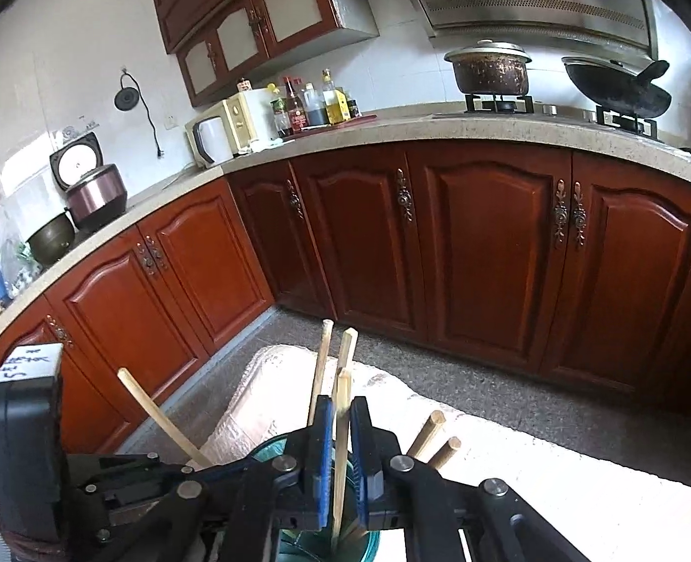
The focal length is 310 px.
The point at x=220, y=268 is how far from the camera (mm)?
1230 millimeters.

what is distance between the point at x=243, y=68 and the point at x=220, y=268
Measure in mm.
969 millimeters.

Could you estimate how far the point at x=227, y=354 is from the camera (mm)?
1334 millimeters.

